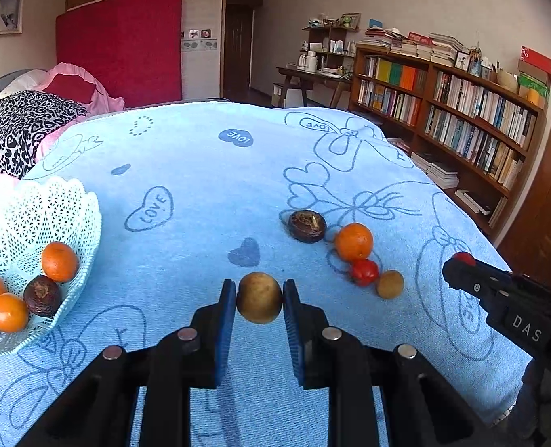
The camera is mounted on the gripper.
Checking: how far is point column 395, row 113 from my camera right now? about 1.65 m
In terms of distance to the camera, which is greater: point column 338, row 95 or point column 390, row 35? point column 338, row 95
What's the distance to point column 178, row 61 from the camera position? about 2.60 m
Who's closer to the camera, point column 318, row 139 or point column 271, row 74? point column 318, row 139
i need the depth for point column 234, row 23 about 4.03 m
How much is the distance from point column 390, row 35 to point column 338, row 95? about 0.77 m
Between point column 271, row 74 and point column 234, row 23, what's the distance? about 1.81 m
